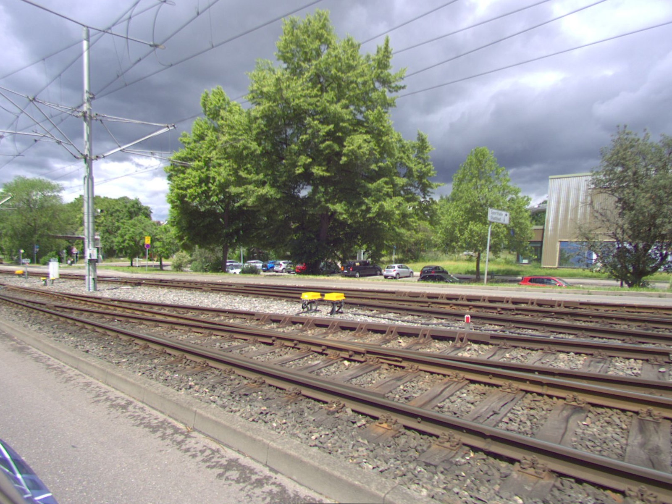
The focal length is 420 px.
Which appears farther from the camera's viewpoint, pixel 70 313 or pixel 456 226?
pixel 456 226

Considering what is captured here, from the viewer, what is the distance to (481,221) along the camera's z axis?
3651cm

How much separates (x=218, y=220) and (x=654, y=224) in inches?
1113

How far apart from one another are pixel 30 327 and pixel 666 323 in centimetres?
1197

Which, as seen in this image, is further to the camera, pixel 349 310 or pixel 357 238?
pixel 357 238

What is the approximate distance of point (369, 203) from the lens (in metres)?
21.9

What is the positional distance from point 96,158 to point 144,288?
573 centimetres

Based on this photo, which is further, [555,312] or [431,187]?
[431,187]

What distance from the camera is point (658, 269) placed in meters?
19.0

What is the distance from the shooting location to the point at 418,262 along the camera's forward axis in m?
58.0

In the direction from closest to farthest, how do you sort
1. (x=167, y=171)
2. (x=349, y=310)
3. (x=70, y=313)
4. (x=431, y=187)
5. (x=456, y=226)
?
(x=349, y=310) < (x=70, y=313) < (x=431, y=187) < (x=167, y=171) < (x=456, y=226)

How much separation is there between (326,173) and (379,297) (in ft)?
36.3

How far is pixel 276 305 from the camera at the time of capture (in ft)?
37.8

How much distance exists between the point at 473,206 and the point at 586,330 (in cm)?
3156

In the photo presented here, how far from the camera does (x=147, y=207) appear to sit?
7719 centimetres

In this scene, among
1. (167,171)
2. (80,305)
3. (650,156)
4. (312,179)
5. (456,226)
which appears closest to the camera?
(80,305)

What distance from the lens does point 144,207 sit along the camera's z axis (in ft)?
252

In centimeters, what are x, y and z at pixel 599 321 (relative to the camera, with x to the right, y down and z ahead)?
(499, 129, 788)

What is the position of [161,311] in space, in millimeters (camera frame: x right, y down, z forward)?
(-4659, 1522, 11223)

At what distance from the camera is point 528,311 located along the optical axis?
8849 millimetres

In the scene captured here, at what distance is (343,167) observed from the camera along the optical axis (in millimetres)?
25436

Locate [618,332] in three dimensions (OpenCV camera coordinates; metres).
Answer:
(4.34, 1.20, 6.39)

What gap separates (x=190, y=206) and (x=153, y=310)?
2270 centimetres
